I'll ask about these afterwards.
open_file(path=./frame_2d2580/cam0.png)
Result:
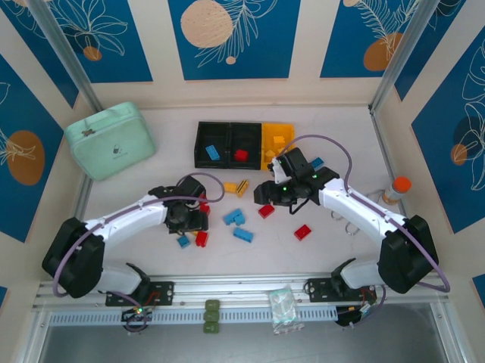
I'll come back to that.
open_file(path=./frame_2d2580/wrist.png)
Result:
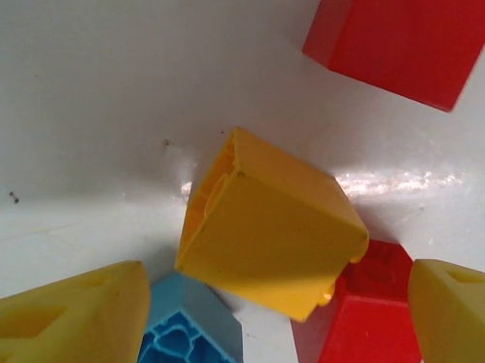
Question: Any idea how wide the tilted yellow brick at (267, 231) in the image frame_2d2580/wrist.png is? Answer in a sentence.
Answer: I'd say 1.9 inches.

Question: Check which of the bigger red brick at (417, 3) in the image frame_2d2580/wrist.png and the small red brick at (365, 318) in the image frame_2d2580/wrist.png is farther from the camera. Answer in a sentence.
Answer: The small red brick, it's more distant.

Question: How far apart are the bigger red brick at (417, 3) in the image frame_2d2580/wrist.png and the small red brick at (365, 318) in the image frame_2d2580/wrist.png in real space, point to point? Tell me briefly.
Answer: About 3.2 inches.

